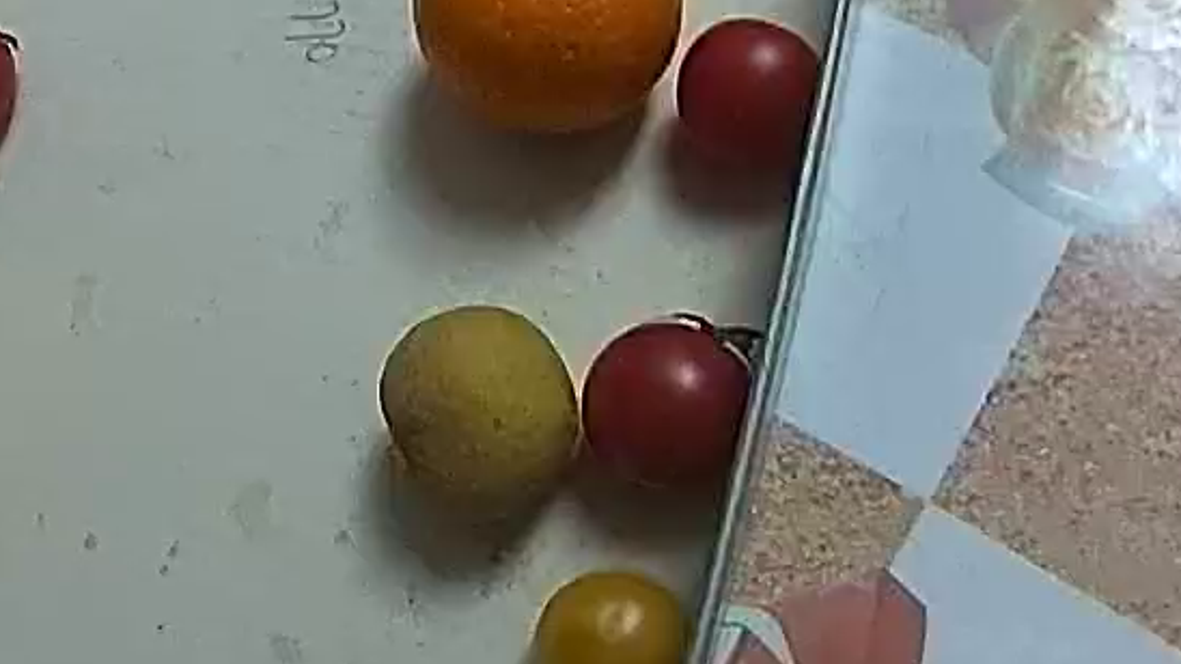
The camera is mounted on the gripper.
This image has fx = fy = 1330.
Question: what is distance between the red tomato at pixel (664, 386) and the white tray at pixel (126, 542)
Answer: 8.9 centimetres.

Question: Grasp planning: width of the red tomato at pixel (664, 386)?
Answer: 2.2 centimetres.

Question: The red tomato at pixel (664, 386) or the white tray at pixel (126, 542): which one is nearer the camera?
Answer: The red tomato.

